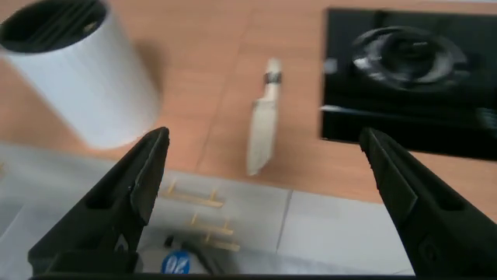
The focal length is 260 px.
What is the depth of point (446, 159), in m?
0.42
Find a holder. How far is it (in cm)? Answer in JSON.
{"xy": [81, 73], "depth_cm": 33.5}
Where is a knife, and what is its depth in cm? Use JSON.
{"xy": [262, 120], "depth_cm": 45.2}
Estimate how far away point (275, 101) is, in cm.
47.3
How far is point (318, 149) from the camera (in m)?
0.43
